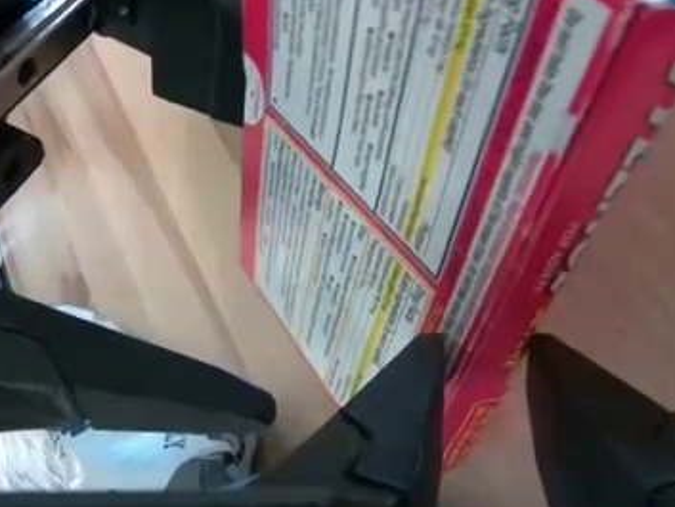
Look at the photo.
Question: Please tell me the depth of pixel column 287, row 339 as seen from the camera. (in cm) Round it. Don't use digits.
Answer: Nineteen centimetres

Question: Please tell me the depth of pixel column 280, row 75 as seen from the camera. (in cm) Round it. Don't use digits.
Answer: Twelve centimetres

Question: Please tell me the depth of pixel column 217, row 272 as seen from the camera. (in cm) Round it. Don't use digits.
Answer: Twenty-two centimetres

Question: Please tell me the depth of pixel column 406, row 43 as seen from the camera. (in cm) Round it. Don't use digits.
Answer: Nine centimetres

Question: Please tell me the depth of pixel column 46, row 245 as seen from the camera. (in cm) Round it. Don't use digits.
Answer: Thirty-six centimetres

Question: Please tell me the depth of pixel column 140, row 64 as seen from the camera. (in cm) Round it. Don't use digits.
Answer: Twenty-seven centimetres

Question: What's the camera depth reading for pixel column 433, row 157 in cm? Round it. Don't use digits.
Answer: Nine centimetres

